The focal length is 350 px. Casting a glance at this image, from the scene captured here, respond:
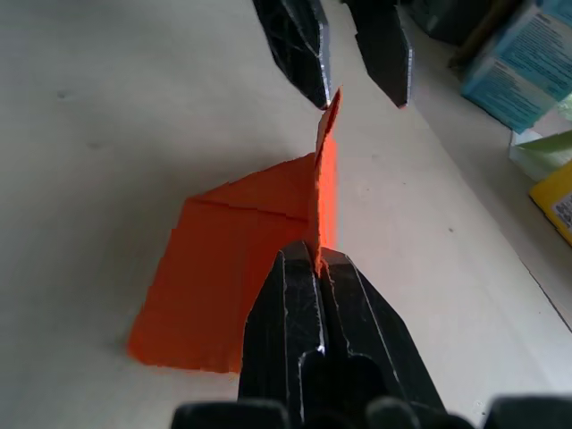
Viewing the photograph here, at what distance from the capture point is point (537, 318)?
220mm

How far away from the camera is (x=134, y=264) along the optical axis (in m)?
0.138

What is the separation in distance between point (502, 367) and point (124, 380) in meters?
0.182

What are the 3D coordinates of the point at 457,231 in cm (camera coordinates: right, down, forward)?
(11.9, 1.3, 24.3)

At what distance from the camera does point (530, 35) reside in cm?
33.6

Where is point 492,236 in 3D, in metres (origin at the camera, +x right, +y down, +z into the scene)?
(0.153, 0.018, 0.259)

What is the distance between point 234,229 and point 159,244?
3.2 centimetres

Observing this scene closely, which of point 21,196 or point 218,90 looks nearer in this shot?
point 21,196

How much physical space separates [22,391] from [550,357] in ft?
0.837

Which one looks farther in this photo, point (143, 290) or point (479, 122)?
point (479, 122)

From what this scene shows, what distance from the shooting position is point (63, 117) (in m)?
0.164

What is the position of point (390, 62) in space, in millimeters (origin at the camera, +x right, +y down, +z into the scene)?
(54, -79, 183)

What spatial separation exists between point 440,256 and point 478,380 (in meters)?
0.074

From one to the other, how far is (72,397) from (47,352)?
1.6 centimetres

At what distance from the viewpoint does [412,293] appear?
0.623ft

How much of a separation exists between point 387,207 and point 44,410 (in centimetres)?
19.6

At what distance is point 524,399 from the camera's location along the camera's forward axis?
1.72 inches

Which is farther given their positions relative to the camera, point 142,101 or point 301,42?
point 142,101

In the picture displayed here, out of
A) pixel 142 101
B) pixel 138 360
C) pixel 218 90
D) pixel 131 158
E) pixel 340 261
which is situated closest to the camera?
pixel 340 261

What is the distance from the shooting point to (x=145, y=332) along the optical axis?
12.4cm

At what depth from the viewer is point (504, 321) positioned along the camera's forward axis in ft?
0.675

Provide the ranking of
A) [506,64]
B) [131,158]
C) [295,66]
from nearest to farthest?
[295,66] → [131,158] → [506,64]

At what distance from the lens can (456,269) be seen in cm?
21.7
